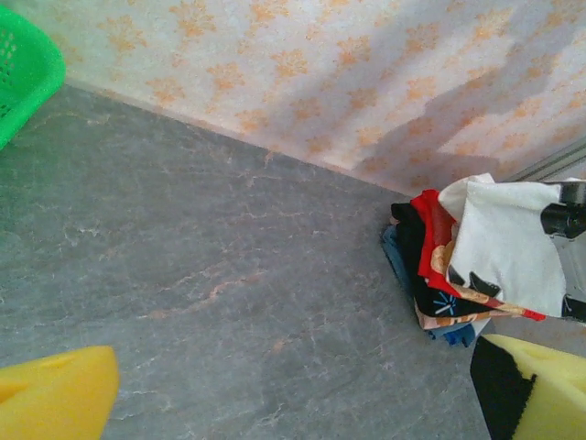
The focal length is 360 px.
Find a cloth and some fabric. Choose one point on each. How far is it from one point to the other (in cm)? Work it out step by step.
Cloth: pixel (505, 257), depth: about 54.1 cm
Fabric: pixel (438, 243), depth: about 61.2 cm
Offset across the image: about 7.6 cm
Depth offset = 61.2 - 54.1 = 7.1 cm
Straight-line distance = sqrt(offset across the image^2 + depth offset^2) = sqrt(7.6^2 + 7.1^2) = 10.4 cm
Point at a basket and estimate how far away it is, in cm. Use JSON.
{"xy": [31, 60], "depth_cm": 39.6}
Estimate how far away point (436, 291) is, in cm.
61.2
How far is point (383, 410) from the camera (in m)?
0.532
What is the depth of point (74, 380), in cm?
7.5
